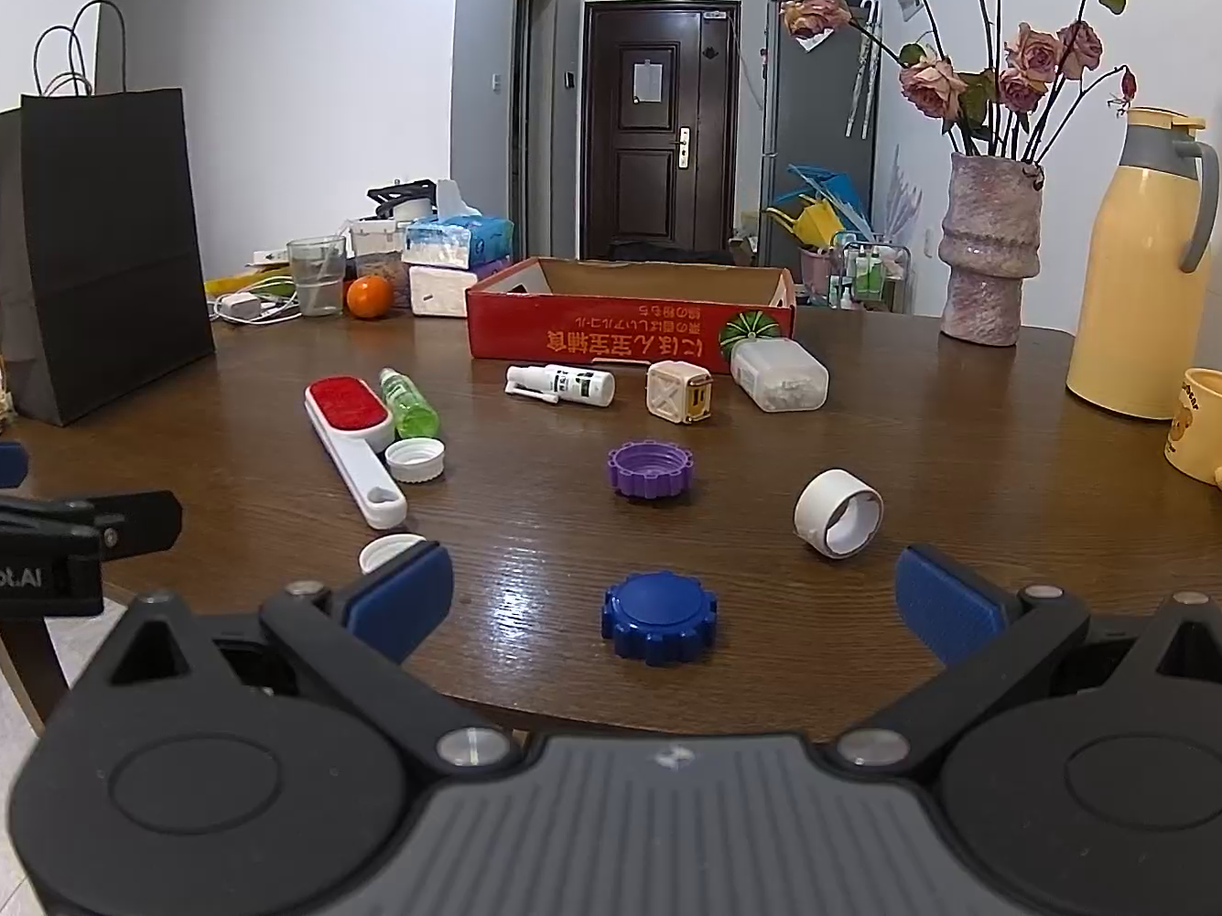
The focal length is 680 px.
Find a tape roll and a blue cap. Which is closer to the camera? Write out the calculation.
Tape roll: at (838, 511), depth ~ 35.7 cm
Blue cap: at (659, 615), depth ~ 29.7 cm
Depths: 29.7 < 35.7
Closer to the camera: blue cap
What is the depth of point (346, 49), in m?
2.82
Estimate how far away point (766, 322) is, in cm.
65.1
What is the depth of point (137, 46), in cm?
285.8
